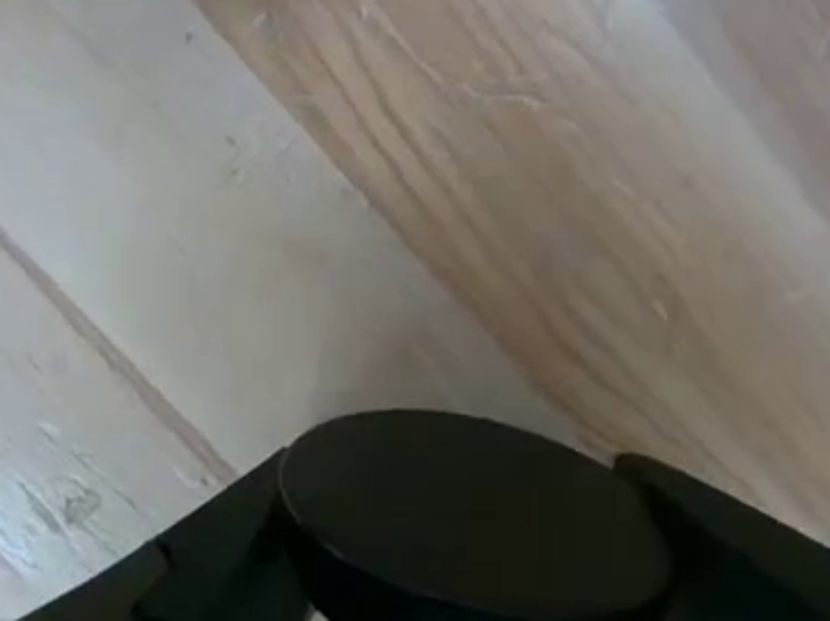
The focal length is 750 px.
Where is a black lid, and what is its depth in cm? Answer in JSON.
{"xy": [480, 555], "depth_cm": 8.1}
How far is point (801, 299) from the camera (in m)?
0.100
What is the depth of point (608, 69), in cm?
9.5
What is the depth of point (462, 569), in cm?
7.9
